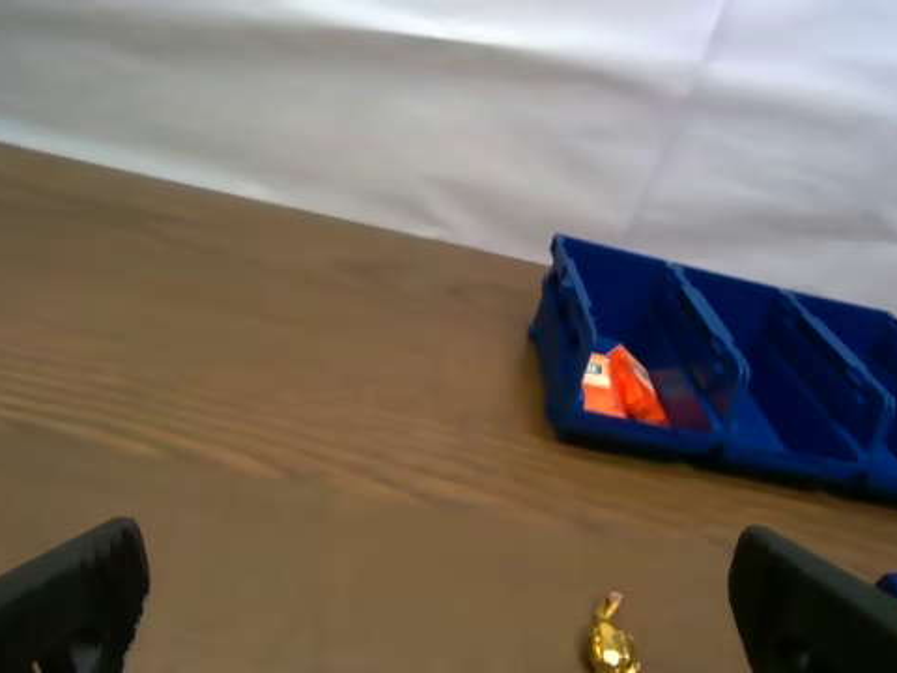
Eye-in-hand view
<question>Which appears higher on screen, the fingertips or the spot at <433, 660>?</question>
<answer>the fingertips</answer>
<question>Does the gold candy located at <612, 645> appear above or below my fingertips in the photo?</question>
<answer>below</answer>
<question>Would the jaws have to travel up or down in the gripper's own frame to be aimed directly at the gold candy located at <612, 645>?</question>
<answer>down</answer>
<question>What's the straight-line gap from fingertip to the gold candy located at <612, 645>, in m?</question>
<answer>0.212</answer>
